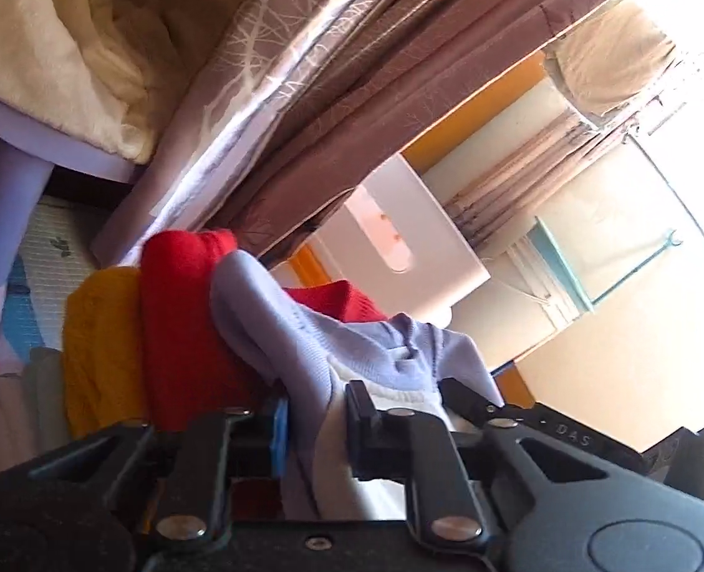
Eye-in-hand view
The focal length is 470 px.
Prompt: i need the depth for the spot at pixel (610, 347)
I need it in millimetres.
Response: It's about 1505 mm away.

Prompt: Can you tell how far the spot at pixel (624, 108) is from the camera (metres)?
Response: Somewhere near 1.007 m.

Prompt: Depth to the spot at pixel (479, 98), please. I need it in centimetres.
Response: Estimated at 152.1 cm.

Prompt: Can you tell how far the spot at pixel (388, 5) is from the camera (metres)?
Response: About 0.365 m from the camera.

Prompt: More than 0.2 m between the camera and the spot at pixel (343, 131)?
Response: yep

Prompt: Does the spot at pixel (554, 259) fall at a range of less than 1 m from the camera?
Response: nope

